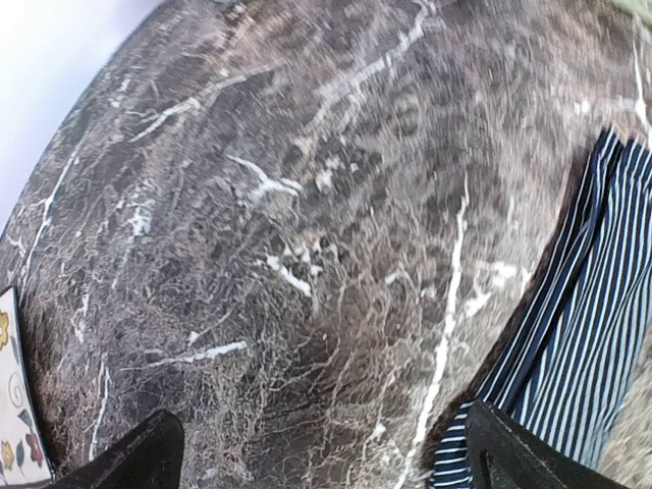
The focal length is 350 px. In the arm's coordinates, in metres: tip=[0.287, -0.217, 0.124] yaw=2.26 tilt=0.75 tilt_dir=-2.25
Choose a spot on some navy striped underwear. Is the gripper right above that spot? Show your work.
Navy striped underwear: at (560, 377)
Where the gripper would land: (360, 391)
Offset right in the picture ≈ 0.122 m
Offset up in the picture ≈ -0.003 m
Picture right, in the arm's axes = (cos(yaw), sin(yaw)) = (cos(2.26), sin(2.26)) = (-0.636, 0.772)
Picture up, in the arm's axes = (-sin(yaw), cos(yaw)) = (-0.772, -0.636)
Move = offset right × picture right + offset up × picture up = 0.122 × (-0.636, 0.772) + (-0.003) × (-0.772, -0.636) = (-0.075, 0.096) m
Goal = tip + move = (0.287, -0.217) + (-0.075, 0.096) = (0.212, -0.121) m
Length of the move = √((-0.075)² + 0.096²) = 0.122 m
Lined up (within 0.02 m)? 0.122 ≥ 0.02, so no
